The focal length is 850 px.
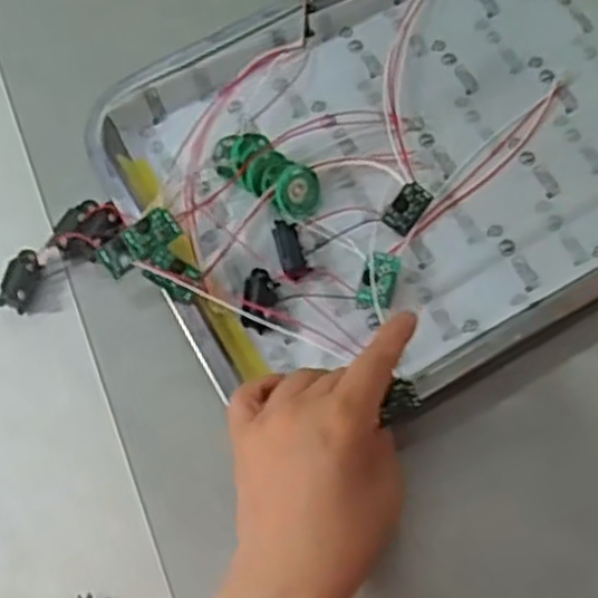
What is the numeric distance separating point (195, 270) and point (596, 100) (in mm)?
254

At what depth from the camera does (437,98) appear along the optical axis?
0.52 m

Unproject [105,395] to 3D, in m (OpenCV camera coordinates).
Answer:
(-0.104, 0.052, 0.467)

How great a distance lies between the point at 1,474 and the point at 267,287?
17.1 cm

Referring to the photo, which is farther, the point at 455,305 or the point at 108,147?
the point at 108,147

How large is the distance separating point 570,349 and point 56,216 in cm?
30.4

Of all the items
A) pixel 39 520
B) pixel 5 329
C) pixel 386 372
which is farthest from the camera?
pixel 5 329

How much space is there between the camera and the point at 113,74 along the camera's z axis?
56.1cm

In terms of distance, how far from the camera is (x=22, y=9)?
1.938 feet

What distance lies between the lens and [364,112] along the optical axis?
0.52 m

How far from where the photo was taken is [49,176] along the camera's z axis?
53.2 centimetres

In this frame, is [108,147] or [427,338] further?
[108,147]

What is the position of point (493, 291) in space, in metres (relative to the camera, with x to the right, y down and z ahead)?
(0.106, -0.004, 0.460)

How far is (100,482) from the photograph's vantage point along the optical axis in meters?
0.45

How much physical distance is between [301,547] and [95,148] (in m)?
0.28

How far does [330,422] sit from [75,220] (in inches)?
8.70

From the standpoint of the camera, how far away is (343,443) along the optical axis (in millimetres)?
353

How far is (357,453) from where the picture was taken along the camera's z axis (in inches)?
14.04

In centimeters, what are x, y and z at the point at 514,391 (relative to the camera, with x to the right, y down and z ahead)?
(10.9, 4.6, 42.1)

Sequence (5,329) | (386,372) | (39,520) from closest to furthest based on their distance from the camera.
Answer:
1. (386,372)
2. (39,520)
3. (5,329)

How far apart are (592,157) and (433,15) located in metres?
0.14

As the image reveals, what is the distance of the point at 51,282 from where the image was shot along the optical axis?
0.50 metres
